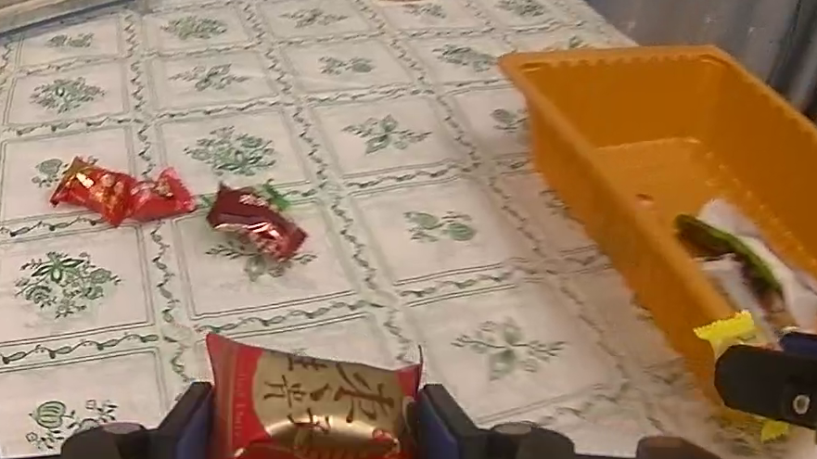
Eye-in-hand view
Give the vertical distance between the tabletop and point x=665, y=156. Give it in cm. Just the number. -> 0.0
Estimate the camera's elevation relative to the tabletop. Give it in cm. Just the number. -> 25.2
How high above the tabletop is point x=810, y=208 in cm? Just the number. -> 2.9
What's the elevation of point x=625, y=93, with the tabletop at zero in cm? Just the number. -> 4.0
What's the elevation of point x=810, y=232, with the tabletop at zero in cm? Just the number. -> 1.7
